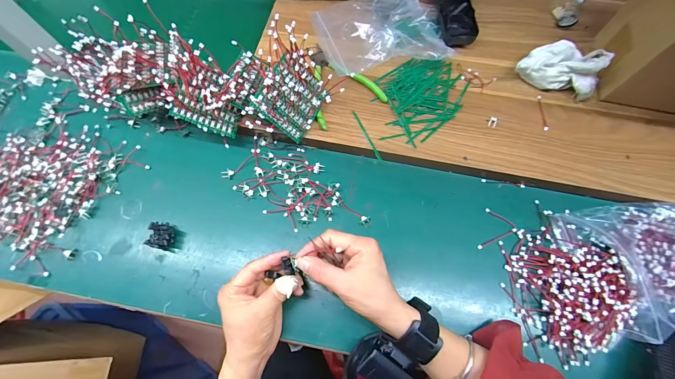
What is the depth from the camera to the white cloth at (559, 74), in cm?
41.8
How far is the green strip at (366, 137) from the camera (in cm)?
41.7
